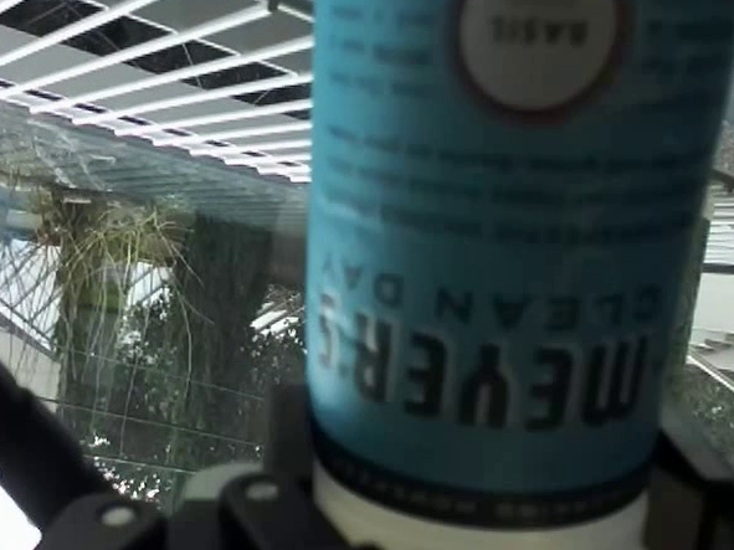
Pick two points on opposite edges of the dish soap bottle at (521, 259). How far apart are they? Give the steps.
Actual size ≈ 5.3 cm
Edge pixels: (307, 253), (697, 265)
Size in pixels = √((697 − 307)² + (265 − 253)²) = 390 px
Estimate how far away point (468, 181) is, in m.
0.11
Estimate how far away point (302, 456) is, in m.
0.14
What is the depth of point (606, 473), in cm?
12.6
